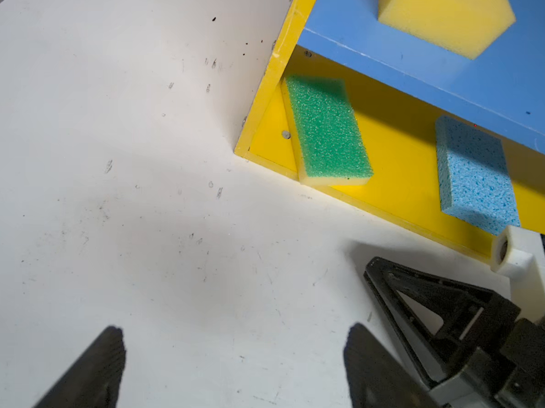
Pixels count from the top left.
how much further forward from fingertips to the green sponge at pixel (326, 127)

Around 22.3 centimeters to go.

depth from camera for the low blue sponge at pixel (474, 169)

Somewhere near 32.9 centimeters.

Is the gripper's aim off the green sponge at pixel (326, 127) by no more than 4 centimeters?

no

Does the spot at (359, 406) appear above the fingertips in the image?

No.

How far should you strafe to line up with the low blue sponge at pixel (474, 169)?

Roughly 25.7 centimeters to the right for the low blue sponge at pixel (474, 169).

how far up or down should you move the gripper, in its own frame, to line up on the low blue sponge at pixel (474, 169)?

The up/down offset of the low blue sponge at pixel (474, 169) from the tool axis, in the gripper's own frame, is 6.7 centimeters down.

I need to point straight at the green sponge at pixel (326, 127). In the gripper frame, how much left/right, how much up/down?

In the gripper's frame, pointing the fingers straight at the green sponge at pixel (326, 127) calls for a shift of 9.2 centimeters to the right and 2.0 centimeters down.

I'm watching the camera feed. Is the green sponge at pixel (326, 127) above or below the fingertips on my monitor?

In the photo, the green sponge at pixel (326, 127) is above the fingertips.

